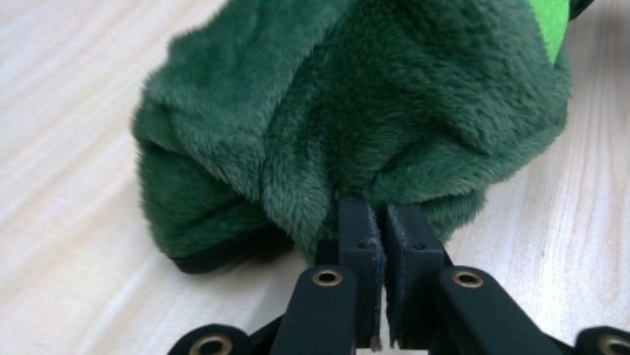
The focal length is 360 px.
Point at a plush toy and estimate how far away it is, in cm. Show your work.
Location: (388, 100)
Edges: (135, 136), (554, 136)
Size in pixels = 554 - 135 = 419 px
True size ~ 12.6 cm
Distance = focal length * true size / size in pixels = 360 * 12.6 / 419 = 10.8 cm
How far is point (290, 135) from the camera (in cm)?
11.1
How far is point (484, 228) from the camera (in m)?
0.145
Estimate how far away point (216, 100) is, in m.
0.111
